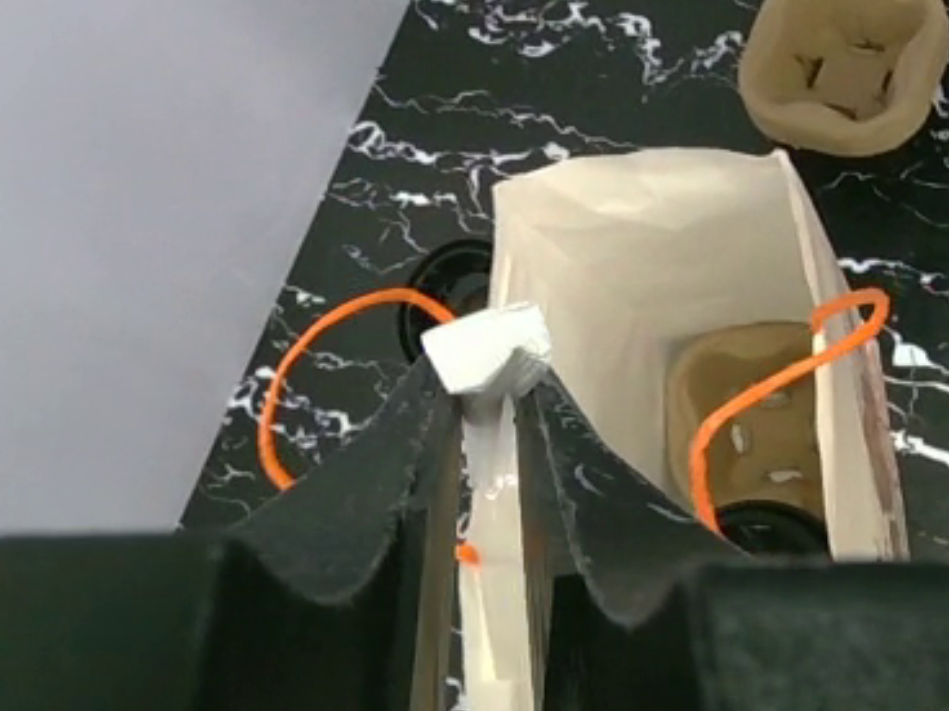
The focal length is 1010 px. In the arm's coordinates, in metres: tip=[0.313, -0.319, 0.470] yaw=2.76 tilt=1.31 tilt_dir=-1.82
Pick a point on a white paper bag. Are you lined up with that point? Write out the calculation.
White paper bag: at (643, 253)
Where the gripper would land if lowered straight down: (886, 608)
Error right in the image ≈ -0.061 m
Error up in the image ≈ 0.137 m
Image right, in the arm's axes = (cos(yaw), sin(yaw)) = (cos(2.76), sin(2.76)) = (-0.928, 0.372)
Image up, in the arm's axes = (-sin(yaw), cos(yaw)) = (-0.372, -0.928)
Move = error right · image right + error up · image up = -0.061 · (-0.928, 0.372) + 0.137 · (-0.372, -0.928) = (0.006, -0.150) m
Goal = tip + move = (0.313, -0.319) + (0.006, -0.150) = (0.319, -0.469) m
Length of the move = √(0.006² + (-0.150)²) = 0.150 m
Lined up (within 0.02 m)? 0.150 ≥ 0.02, so no
